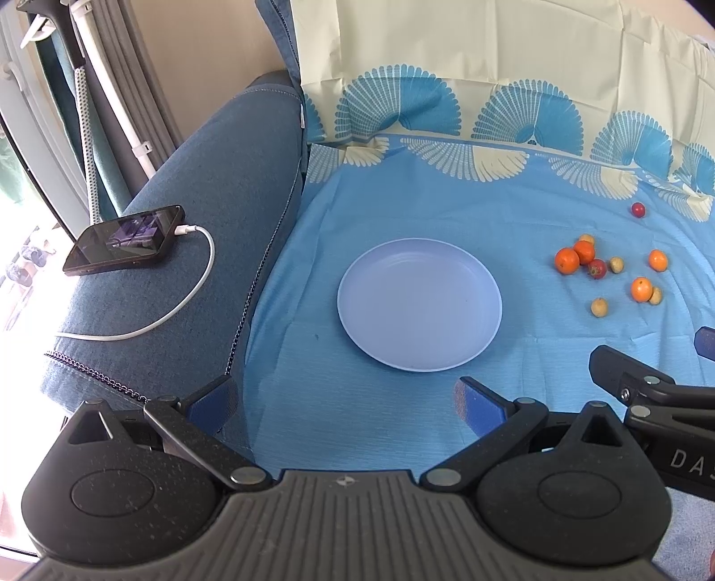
the pale blue plate at column 419, row 303 depth value - 0.392 m
the spot at column 369, row 347 camera depth - 0.361 m
camera depth of the phone at column 125, row 239 - 0.280 m
farther target (the spot at column 487, row 165, the spot at column 335, row 318) - the spot at column 487, row 165
